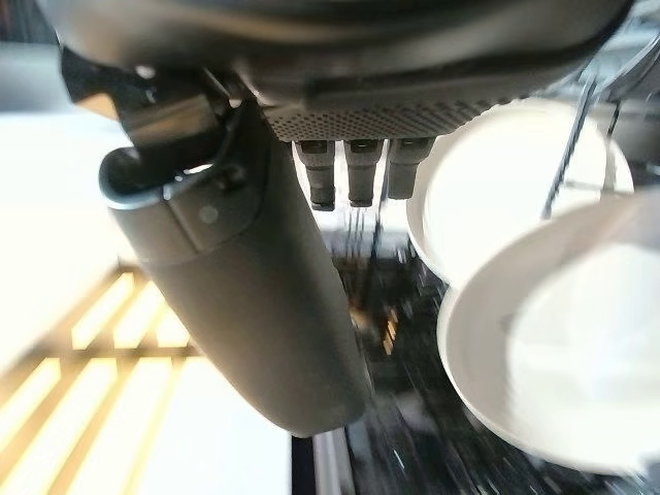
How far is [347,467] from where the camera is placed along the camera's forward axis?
0.694 ft

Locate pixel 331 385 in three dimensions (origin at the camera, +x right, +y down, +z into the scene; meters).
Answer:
(0.000, 0.037, 0.090)

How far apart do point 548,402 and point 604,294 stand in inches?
3.76

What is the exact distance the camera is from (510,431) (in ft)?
0.773

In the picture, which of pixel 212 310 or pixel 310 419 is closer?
pixel 212 310

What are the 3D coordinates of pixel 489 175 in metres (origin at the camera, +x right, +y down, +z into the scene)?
(0.169, -0.086, 0.332)

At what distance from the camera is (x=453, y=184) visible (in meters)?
0.354

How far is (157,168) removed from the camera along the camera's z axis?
0.173ft

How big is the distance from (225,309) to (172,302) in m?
0.011

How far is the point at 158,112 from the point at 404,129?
5.2 cm

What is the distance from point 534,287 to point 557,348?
0.186ft

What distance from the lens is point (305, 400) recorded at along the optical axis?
0.292 ft

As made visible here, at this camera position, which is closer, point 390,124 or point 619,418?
point 390,124

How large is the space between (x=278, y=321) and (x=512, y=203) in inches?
13.14

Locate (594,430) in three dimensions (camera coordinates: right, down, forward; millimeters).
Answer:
(206, 135, 240)

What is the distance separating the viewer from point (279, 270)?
6.4 centimetres

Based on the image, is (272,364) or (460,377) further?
(460,377)

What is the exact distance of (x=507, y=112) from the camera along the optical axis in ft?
0.985

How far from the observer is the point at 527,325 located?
0.249 m

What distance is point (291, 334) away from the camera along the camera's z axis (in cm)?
7.3

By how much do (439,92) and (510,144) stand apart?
1.023ft

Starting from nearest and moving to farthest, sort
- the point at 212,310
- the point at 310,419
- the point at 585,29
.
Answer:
1. the point at 585,29
2. the point at 212,310
3. the point at 310,419

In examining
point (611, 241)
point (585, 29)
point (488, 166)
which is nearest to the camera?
point (585, 29)
